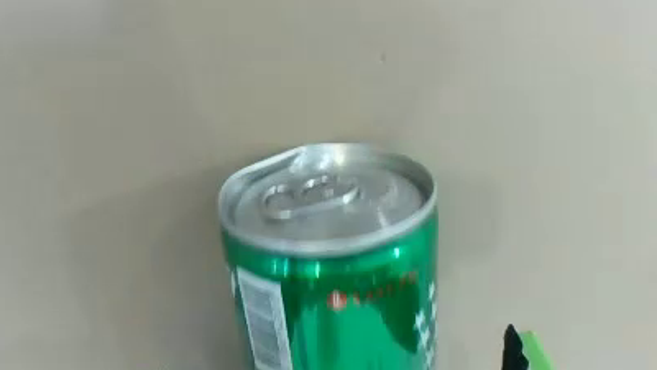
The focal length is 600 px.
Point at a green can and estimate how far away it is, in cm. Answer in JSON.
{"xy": [330, 224], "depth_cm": 12.8}
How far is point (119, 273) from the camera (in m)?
0.16
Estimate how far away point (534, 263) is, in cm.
20.2
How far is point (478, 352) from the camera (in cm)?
21.4
